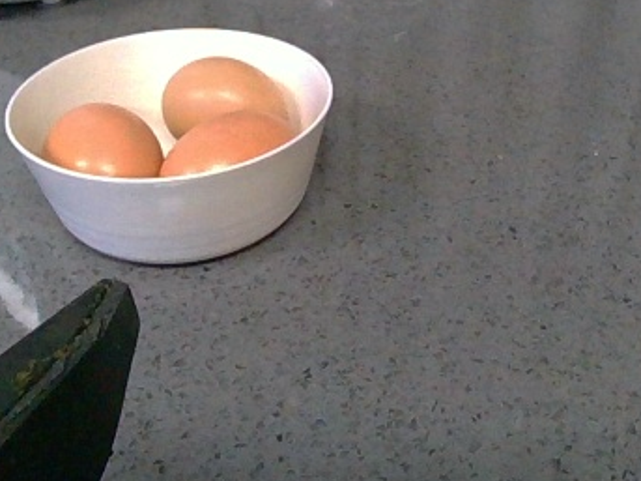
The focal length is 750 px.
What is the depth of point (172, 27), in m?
0.451
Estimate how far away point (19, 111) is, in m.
0.265
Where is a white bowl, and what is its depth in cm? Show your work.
Location: (202, 216)
Endpoints: (15, 145), (316, 145)
Span in the image = 316 − 15 = 301 px
Actual span ≈ 10.2 cm
Depth = focal length × actual span / span in the image = 750 × 10.2 / 301 = 25.4 cm
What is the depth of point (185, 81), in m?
0.300
